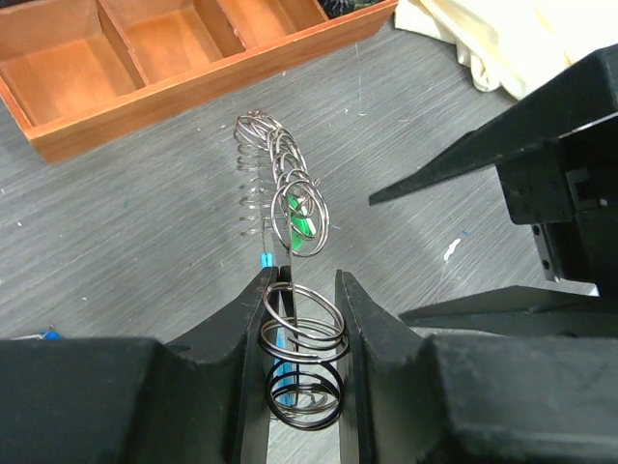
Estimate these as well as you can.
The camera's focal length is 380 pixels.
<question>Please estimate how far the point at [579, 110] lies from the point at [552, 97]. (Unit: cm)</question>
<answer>1.2</answer>
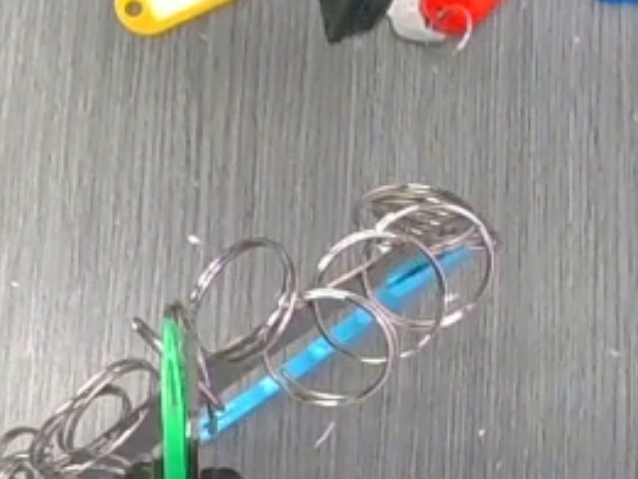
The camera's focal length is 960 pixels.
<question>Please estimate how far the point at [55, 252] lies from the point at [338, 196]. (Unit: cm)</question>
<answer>9.5</answer>
